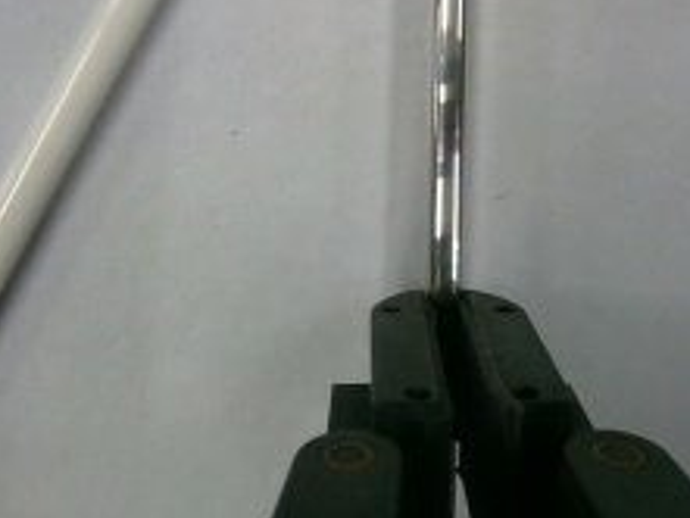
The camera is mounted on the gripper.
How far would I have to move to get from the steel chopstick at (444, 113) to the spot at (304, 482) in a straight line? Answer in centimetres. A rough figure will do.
The distance is about 6 centimetres.
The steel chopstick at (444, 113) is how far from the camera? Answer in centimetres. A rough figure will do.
11 centimetres or so.
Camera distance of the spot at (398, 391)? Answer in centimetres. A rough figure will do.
Estimated at 7 centimetres.
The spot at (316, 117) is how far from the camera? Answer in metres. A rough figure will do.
That's 0.11 metres.
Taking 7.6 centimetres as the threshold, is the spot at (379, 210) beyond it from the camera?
yes
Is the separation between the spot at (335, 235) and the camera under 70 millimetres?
no
